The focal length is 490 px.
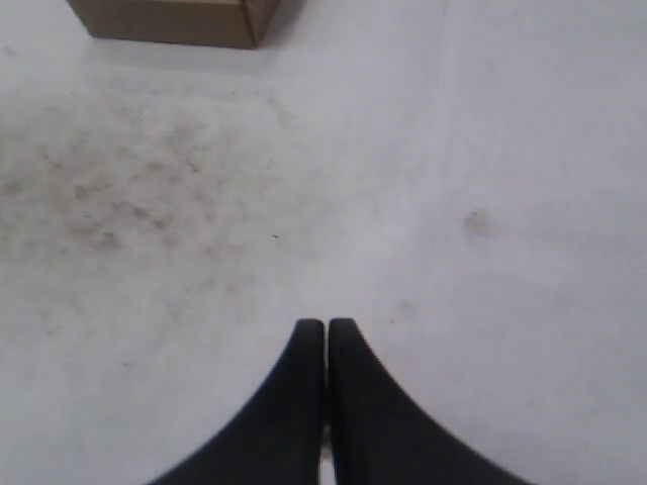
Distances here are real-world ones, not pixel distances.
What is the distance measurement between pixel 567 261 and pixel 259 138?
192 mm

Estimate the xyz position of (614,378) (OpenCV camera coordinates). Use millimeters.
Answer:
(125, 69, 216)

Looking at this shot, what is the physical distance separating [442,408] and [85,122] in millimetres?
293

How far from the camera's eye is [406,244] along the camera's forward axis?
26.4 centimetres

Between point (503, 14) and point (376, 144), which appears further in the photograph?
point (503, 14)

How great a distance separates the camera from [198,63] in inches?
14.52

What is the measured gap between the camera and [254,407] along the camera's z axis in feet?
0.259

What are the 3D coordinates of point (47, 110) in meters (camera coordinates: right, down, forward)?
(-0.198, -0.078, 0.357)

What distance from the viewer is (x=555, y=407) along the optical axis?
212 millimetres

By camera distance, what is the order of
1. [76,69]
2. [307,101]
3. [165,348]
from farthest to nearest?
[76,69], [307,101], [165,348]

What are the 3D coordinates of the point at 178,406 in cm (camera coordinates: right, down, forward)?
(-6.7, 8.6, 22.9)

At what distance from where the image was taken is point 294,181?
0.296m

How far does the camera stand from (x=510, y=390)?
8.58 inches

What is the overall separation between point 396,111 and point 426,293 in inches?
5.03

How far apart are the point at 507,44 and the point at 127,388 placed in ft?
1.024

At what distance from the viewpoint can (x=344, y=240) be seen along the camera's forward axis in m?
0.269

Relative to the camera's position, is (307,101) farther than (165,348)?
Yes

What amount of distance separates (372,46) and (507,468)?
275 millimetres

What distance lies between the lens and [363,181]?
0.291 meters

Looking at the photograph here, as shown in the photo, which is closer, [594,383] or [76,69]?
[594,383]

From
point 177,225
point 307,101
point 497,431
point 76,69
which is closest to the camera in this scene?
point 497,431

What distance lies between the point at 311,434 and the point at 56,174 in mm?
308

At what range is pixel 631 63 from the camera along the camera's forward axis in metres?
0.316
